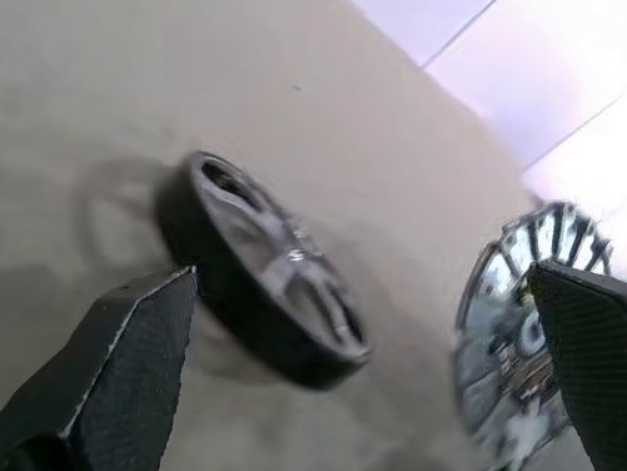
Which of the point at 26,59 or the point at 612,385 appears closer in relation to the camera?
the point at 612,385

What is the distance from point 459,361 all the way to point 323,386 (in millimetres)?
43

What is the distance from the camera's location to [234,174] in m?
0.153

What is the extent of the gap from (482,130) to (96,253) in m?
0.666

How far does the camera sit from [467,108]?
2.404ft

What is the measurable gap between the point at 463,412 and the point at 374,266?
0.306 feet

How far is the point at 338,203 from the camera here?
24.5cm

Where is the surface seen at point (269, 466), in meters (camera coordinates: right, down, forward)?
(-0.012, 0.061, 0.130)

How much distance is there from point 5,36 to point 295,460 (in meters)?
0.153

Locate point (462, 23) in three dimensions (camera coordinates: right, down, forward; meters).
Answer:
(0.194, -0.279, 0.647)

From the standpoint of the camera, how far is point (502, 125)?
801mm

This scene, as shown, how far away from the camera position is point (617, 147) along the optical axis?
0.893m

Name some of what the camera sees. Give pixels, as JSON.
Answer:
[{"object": "rotor", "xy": [265, 273]}]

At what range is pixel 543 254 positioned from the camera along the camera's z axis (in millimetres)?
162

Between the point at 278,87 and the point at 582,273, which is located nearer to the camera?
the point at 582,273

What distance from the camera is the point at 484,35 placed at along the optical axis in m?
0.670

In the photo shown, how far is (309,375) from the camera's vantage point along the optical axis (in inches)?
5.25

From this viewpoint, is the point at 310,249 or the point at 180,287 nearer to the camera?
the point at 180,287
